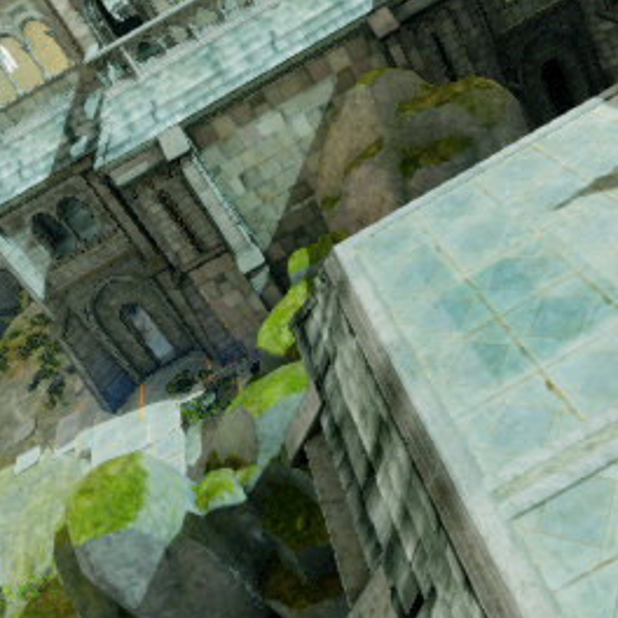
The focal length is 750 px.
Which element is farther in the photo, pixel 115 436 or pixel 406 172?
pixel 115 436

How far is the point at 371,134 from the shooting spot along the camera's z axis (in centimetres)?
1997

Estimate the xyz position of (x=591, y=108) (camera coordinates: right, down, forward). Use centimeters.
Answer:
(405, -291, 1037)

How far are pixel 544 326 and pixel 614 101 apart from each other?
14.5ft

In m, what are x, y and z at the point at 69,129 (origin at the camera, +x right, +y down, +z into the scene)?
(-7.63, -5.85, 23.45)

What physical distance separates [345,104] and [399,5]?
3582mm

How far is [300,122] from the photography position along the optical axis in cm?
2216

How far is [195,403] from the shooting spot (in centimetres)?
2584

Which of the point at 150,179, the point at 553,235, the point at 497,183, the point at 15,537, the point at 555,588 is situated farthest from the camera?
the point at 15,537

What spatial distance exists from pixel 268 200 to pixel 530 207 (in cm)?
1461

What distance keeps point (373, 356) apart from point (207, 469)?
11.3 meters

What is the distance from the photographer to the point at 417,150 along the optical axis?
65.5 feet

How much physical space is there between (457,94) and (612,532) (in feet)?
50.7

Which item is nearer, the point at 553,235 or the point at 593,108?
the point at 553,235

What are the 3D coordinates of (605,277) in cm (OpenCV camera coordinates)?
(312, -38, 783)

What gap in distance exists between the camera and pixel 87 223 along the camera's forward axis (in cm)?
2832

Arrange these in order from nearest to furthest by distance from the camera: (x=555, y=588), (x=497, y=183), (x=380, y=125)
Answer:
(x=555, y=588) < (x=497, y=183) < (x=380, y=125)

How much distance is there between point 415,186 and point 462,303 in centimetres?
1167

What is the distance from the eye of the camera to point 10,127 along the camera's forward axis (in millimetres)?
23758

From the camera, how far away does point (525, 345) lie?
769cm

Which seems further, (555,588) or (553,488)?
(553,488)

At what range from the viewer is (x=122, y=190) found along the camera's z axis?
896 inches

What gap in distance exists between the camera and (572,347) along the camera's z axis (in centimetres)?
736
